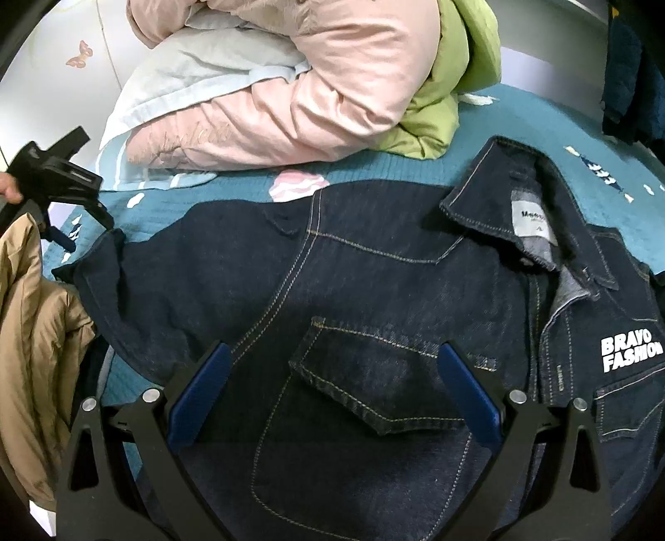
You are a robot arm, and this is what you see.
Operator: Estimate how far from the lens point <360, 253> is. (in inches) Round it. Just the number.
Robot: 8
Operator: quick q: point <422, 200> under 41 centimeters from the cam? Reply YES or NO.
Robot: YES
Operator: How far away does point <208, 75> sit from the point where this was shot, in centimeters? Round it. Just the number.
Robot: 24
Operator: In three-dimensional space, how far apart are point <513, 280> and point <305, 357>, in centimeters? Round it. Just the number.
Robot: 16
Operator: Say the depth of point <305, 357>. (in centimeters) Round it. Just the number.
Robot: 15
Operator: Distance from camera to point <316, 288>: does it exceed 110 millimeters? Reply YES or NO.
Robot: YES
